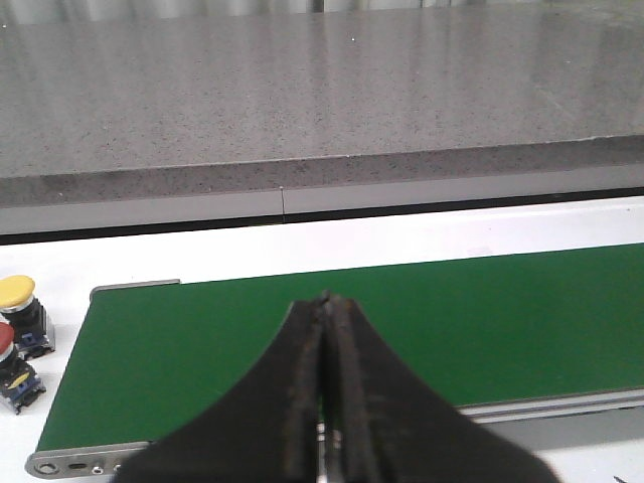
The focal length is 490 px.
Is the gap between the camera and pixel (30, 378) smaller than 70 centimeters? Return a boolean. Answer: true
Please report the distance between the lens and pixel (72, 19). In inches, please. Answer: roughly 42.0 inches
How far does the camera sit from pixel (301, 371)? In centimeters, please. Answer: roughly 8.3 centimeters
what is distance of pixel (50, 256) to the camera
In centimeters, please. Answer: roughly 58.5 centimeters
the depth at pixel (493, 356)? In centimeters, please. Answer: roughly 37.0 centimeters
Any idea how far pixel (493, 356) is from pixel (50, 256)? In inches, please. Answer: roughly 19.7 inches
